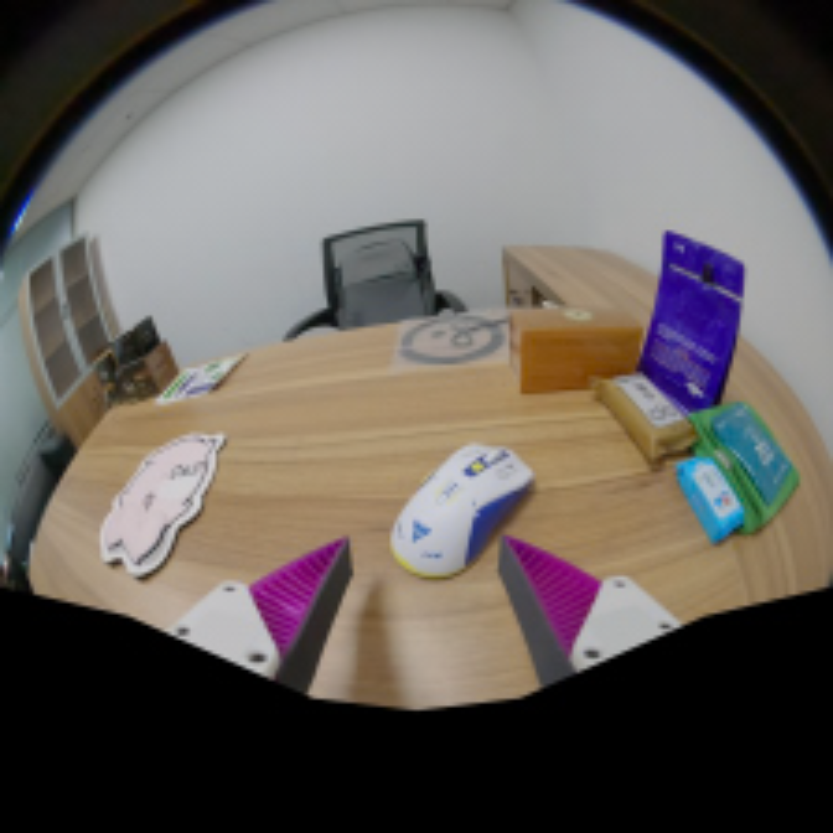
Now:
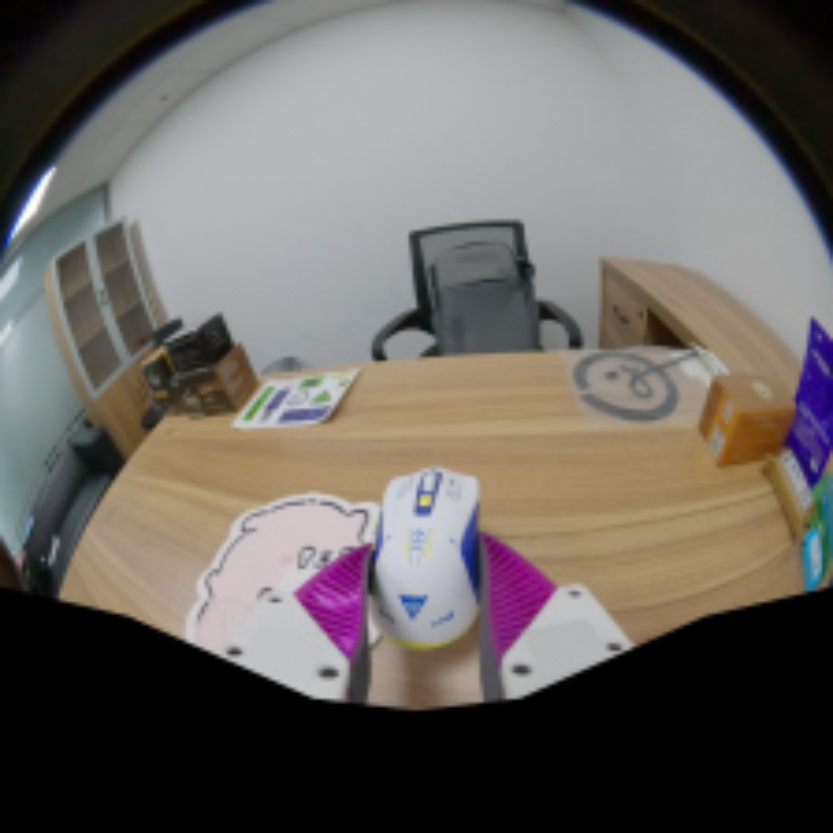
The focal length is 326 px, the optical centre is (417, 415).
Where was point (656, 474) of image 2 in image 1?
[441, 401]
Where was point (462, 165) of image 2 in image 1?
[378, 172]
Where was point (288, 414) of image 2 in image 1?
[192, 389]
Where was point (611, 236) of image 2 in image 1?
[523, 227]
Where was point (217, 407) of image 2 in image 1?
[147, 391]
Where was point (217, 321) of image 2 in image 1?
[148, 322]
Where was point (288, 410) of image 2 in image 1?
[193, 387]
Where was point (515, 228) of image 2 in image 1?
[418, 227]
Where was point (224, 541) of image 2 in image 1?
[134, 473]
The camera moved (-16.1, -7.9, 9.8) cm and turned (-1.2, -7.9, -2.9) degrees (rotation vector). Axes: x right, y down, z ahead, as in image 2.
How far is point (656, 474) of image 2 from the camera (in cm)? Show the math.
Match in image 1: (441, 401)
Lens distortion: too large to triangulate
Depth ~ 25.4 cm
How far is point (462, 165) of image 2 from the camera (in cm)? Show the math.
Match in image 1: (378, 172)
Lens distortion: too large to triangulate
Depth ~ 110.7 cm
